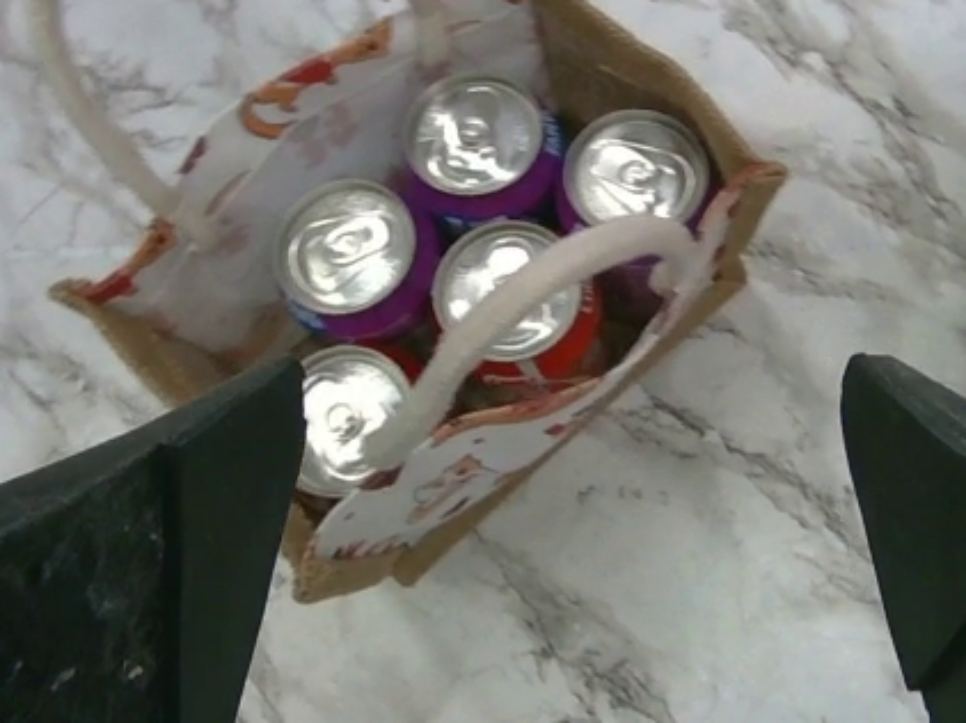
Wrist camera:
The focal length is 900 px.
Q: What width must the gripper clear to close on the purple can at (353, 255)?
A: 6.1 centimeters
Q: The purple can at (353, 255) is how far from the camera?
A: 34.0 centimeters
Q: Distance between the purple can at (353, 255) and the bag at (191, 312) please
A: 7.1 centimeters
